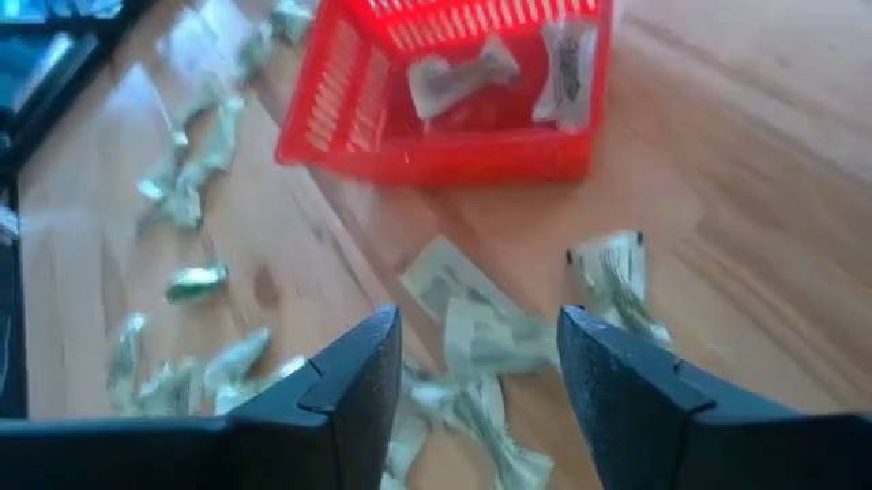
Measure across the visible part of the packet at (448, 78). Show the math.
True span ≈ 5.7 cm
Endpoints: (412, 95), (508, 51)
Apparent span = √((508 - 412)² + (95 - 51)²) = 106 px
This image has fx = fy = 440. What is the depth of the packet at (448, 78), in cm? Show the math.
Distance from the camera = focal length · true span / apparent span = 440 · 5.7 / 106 = 23.7 cm
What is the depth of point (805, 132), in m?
0.162
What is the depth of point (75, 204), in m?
0.437
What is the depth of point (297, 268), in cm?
26.4
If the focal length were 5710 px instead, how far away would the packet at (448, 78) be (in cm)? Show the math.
Distance from the camera = focal length · true span / apparent span = 5710 · 5.7 / 106 = 307.0 cm
